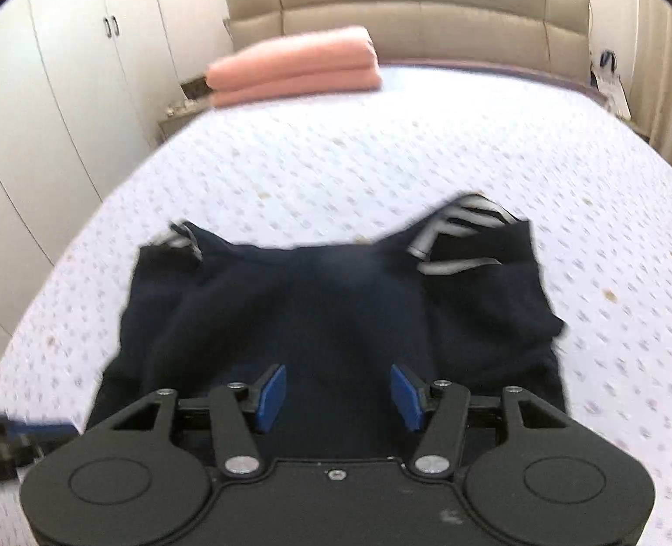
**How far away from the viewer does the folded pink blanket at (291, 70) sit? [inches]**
It's 36.4 in away.

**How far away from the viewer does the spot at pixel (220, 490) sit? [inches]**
It's 1.9 in away.

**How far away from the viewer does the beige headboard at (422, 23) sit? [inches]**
It's 44.4 in away.

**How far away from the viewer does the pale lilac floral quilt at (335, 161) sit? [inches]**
It's 23.3 in away.

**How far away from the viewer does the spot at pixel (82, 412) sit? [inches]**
It's 11.1 in away.

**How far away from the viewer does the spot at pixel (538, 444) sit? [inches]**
It's 2.1 in away.

